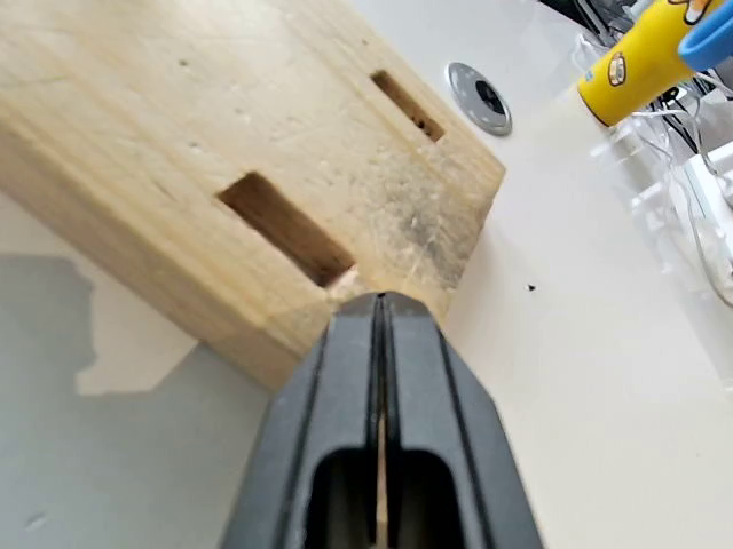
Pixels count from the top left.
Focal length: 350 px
Question: Give me the direct distance from the point at (314, 353) to the pale slotted wooden seat board at (173, 104). Round it.
Answer: Looks like 7 cm.

Question: quick q: the pale slotted wooden seat board at (173, 104) under 20 cm from the cam?
Answer: yes

Question: What distance separates the point at (314, 353) from the camera? Round it.
Answer: Depth: 7 cm.

Question: How far is the point at (283, 304) located from the point at (125, 256)? Round it.
Answer: About 4 cm apart.

Question: Along the viewing direction, how far away is the point at (125, 256)? Round it.
Answer: Depth: 8 cm.

Question: Work out how far the point at (294, 142) is from the camera's viewpoint. Round it.
Answer: Somewhere near 10 cm.

